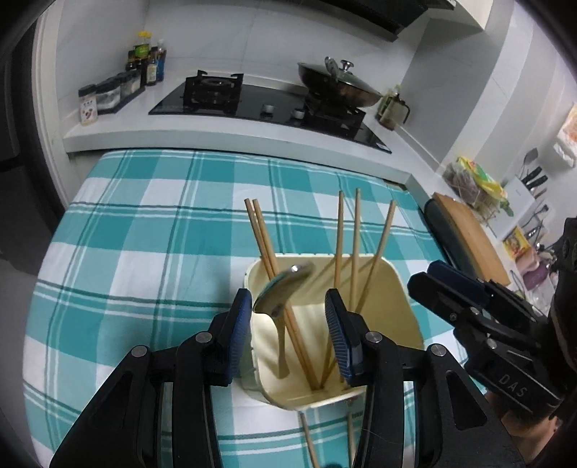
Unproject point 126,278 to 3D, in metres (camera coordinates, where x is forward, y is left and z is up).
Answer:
(0.249, 0.223, -0.057)

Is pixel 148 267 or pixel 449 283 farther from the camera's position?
pixel 148 267

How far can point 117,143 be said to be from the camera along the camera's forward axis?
38.7cm

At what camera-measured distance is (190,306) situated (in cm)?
25.8

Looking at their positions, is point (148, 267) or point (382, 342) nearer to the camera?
point (382, 342)

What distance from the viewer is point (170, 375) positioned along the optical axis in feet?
0.204

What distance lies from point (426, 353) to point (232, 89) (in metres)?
0.750

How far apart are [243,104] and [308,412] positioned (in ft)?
2.414

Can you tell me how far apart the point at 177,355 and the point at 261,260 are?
12.4 centimetres

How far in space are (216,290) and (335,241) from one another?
227 millimetres

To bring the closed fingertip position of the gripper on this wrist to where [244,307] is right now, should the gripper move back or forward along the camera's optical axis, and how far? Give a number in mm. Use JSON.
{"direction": "back", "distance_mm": 27}

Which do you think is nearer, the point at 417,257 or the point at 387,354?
the point at 387,354

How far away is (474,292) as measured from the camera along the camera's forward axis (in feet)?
0.371

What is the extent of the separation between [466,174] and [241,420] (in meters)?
0.947

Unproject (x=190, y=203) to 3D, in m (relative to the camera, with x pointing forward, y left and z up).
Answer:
(0.364, 0.169, 0.062)

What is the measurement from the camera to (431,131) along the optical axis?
0.721 meters

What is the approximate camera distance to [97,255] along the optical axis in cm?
25.0

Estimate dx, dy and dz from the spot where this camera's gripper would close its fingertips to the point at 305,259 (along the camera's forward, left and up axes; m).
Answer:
(0.071, -0.018, 0.016)

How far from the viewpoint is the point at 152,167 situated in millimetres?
392

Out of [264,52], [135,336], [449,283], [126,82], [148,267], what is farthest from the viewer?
[264,52]

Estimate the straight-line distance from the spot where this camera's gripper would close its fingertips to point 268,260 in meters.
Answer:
0.058

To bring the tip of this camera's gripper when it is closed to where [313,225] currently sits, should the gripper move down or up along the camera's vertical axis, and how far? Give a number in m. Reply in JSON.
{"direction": "up", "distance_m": 0.058}

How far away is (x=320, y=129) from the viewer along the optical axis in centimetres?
58.8

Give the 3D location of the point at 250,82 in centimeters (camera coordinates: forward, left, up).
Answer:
(79.7, 15.8, 68.8)

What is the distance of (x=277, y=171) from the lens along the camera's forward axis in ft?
1.594

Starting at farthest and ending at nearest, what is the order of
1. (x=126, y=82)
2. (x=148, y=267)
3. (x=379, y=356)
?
(x=126, y=82) > (x=148, y=267) > (x=379, y=356)

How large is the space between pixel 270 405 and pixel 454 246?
0.530m
